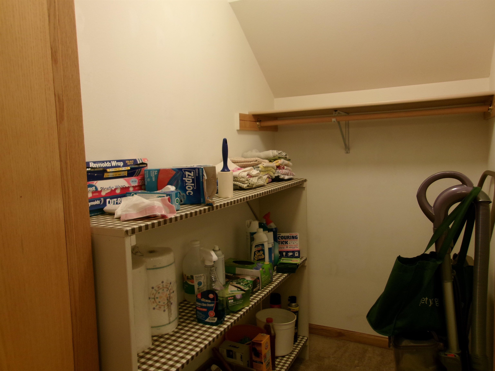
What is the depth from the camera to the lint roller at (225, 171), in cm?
150.8
